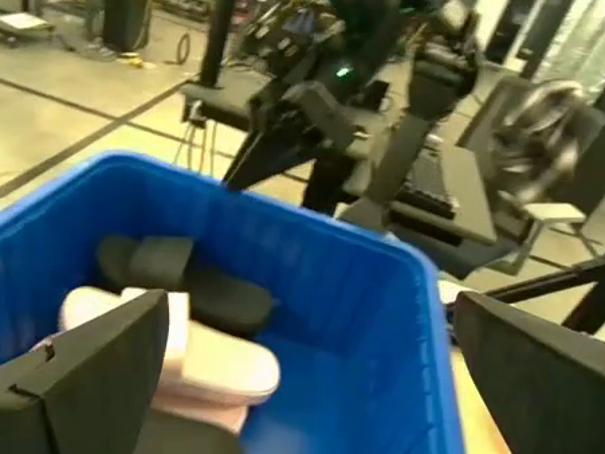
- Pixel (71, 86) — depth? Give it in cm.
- 309.7 cm
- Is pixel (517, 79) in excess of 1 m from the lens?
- yes
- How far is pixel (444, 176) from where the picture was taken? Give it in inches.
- 46.0 in
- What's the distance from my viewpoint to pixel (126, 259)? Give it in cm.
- 51.2 cm
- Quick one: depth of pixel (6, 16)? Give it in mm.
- 3476 mm
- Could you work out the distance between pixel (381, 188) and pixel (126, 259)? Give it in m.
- 0.369 m
